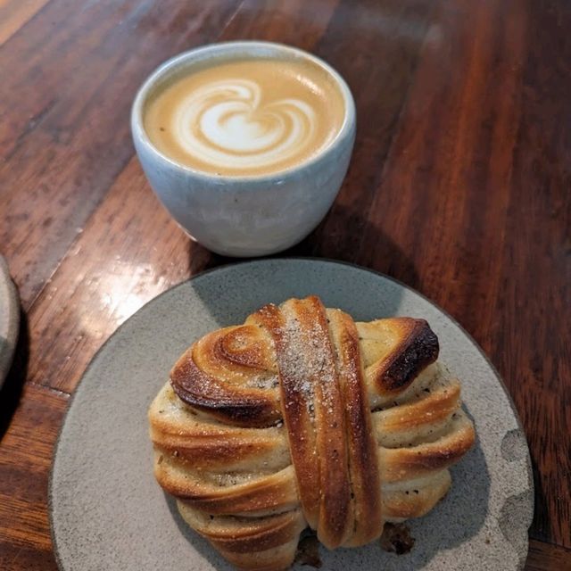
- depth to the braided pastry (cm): 32
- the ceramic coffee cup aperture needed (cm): 9
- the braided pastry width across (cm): 11
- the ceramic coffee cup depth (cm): 36
